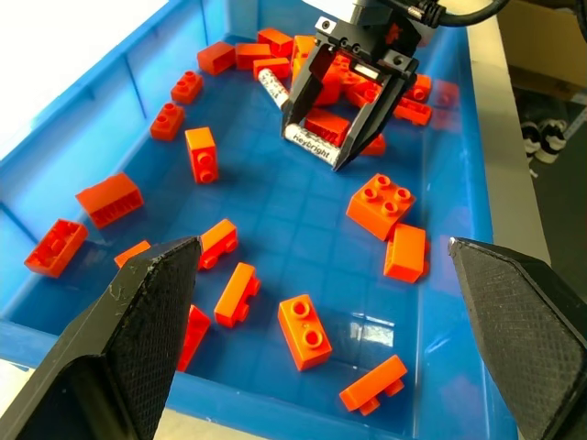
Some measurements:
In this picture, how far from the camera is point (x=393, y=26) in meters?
That's 0.217 m.

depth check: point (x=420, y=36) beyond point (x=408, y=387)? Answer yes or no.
yes

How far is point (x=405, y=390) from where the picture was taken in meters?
Somewhere near 0.167 m.

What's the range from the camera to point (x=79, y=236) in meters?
About 0.187 m.

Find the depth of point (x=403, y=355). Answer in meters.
Estimated at 0.178 m.

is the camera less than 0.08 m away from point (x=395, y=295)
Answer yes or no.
no

